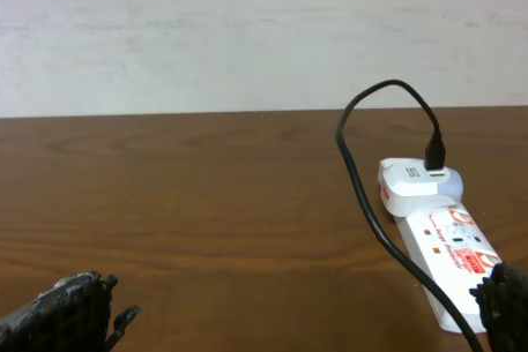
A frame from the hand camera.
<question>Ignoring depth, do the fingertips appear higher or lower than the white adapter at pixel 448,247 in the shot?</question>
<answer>Lower.</answer>
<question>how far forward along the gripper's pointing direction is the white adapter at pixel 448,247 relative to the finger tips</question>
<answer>17.7 cm.</answer>
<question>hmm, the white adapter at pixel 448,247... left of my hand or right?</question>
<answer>Right.</answer>
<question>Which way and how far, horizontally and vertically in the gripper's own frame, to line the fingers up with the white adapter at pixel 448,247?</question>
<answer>Right by 12.9 cm and down by 11.2 cm.</answer>
